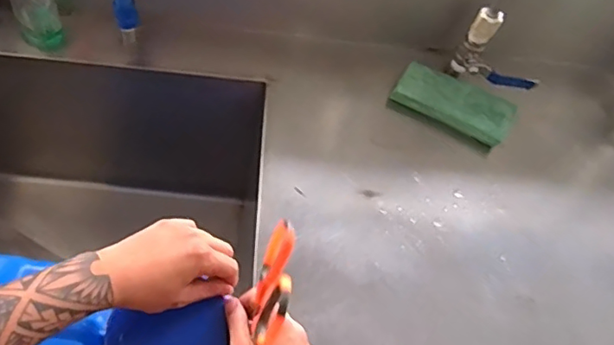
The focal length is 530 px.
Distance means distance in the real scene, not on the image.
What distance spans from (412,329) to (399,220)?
119 mm

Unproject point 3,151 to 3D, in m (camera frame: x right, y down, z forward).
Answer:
(-0.547, -0.035, 0.895)

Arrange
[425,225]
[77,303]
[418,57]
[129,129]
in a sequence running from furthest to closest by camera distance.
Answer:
1. [129,129]
2. [418,57]
3. [425,225]
4. [77,303]

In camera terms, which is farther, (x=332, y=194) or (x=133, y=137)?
(x=133, y=137)

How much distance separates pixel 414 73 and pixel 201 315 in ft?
1.374

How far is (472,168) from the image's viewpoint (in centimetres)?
73.2

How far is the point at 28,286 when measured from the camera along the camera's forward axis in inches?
15.84

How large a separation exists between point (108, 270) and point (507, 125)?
513 millimetres

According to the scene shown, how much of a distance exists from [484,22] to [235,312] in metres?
0.448

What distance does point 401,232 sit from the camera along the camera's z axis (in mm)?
650

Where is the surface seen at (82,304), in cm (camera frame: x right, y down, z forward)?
(-18.1, 10.6, 42.1)

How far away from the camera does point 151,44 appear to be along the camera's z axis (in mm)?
732

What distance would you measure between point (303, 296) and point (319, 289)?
20 mm

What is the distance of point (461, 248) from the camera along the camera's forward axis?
651 millimetres

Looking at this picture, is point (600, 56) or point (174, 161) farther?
point (174, 161)

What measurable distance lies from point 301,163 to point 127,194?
461mm

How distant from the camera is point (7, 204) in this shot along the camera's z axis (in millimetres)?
932

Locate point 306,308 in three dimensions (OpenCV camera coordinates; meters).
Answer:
(-0.004, 0.143, 0.595)

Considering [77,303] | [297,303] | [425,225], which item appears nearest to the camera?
[77,303]

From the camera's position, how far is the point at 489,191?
2.301 ft

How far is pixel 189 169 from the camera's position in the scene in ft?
3.122

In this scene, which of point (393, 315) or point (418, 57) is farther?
point (418, 57)

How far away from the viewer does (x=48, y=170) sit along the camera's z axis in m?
0.951
